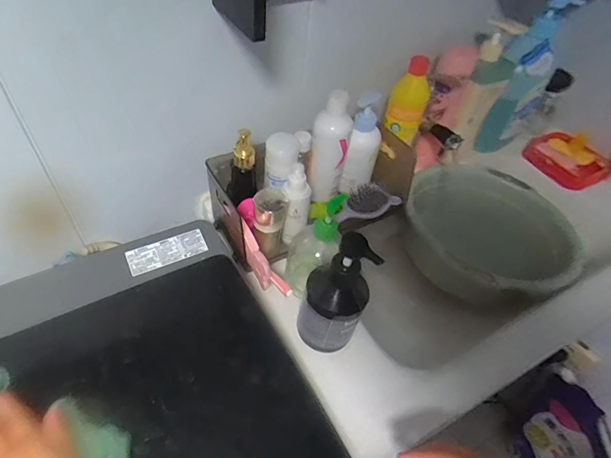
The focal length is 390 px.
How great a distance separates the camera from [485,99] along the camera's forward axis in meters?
0.76

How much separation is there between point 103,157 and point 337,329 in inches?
16.92

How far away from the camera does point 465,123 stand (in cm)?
79.2

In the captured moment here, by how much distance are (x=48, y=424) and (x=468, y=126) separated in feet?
2.69

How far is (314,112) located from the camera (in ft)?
1.99

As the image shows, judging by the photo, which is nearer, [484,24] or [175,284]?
[175,284]

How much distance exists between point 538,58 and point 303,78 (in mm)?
467

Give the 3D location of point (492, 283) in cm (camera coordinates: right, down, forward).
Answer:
(28.1, 8.3, 62.4)

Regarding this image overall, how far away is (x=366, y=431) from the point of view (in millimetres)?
468

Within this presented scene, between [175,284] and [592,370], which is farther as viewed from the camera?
[592,370]

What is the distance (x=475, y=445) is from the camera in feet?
4.06

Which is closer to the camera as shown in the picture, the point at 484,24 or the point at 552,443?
the point at 484,24

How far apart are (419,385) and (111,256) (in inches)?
17.67

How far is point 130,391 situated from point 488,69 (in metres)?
0.77

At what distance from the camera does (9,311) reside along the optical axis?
456 mm

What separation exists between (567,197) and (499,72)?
0.984 feet

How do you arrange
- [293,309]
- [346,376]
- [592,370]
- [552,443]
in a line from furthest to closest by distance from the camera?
[552,443] > [592,370] > [293,309] > [346,376]

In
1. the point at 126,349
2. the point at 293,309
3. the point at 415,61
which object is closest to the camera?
the point at 126,349

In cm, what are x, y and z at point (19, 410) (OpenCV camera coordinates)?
(-28.1, 17.8, 35.5)

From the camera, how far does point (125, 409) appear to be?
0.40 metres

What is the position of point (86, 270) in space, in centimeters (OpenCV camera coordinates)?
(-30.2, 5.7, 50.8)

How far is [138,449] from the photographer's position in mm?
379

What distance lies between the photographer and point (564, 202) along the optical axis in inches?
33.56
